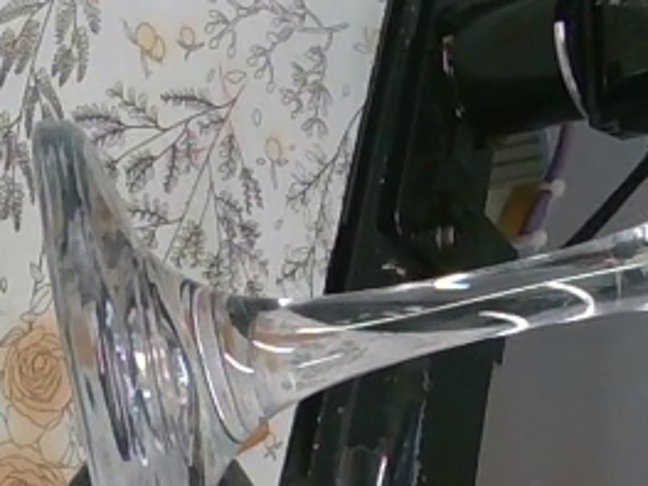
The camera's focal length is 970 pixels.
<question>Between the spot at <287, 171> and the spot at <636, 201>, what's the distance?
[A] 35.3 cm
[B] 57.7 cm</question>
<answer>A</answer>
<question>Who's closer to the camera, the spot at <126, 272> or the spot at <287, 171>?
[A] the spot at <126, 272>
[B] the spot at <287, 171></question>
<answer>A</answer>
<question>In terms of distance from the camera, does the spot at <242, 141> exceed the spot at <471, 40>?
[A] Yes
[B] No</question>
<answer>B</answer>
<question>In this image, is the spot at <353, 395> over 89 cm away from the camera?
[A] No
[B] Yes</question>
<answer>A</answer>
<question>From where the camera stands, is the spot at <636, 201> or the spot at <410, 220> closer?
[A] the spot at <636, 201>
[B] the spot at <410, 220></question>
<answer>B</answer>
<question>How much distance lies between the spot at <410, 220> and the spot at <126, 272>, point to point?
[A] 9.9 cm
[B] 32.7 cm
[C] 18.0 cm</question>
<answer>B</answer>
